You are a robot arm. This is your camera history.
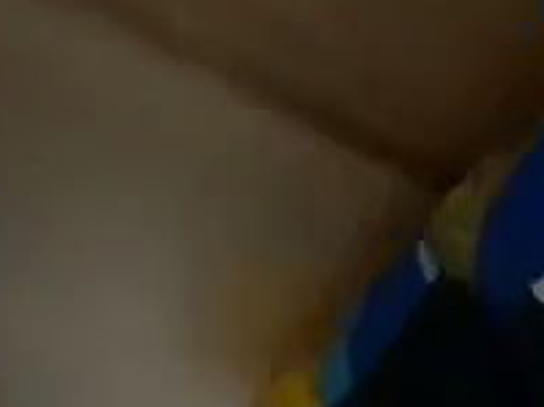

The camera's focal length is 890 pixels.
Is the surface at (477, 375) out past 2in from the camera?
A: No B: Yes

B

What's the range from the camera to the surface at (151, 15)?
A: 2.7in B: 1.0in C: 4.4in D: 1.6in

C

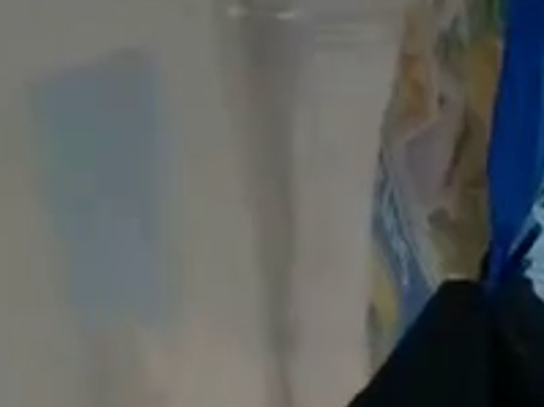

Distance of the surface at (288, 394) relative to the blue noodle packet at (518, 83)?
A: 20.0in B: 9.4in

B

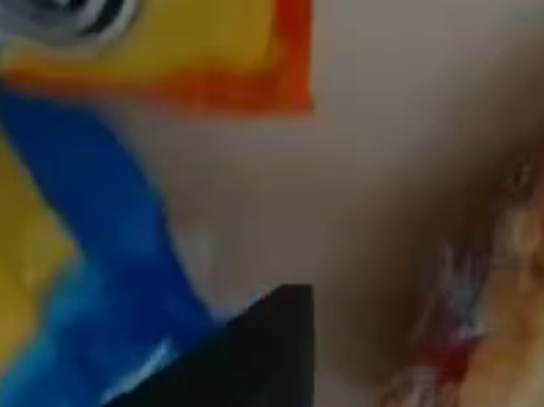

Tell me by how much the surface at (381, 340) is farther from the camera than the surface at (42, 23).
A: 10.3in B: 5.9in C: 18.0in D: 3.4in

D

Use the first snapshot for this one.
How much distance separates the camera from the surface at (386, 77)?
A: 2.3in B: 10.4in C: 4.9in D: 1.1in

C

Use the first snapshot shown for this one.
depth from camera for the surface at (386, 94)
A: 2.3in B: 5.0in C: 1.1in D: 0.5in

B

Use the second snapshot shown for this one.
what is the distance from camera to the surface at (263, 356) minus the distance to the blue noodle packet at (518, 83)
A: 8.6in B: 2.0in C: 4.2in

A

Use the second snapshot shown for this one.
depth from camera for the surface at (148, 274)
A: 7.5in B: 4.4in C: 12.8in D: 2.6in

C

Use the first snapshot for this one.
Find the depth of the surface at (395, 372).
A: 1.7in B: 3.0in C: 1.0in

B

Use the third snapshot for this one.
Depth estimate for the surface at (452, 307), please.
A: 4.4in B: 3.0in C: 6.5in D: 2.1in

C

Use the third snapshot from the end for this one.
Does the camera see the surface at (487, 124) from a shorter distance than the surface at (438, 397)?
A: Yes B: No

B

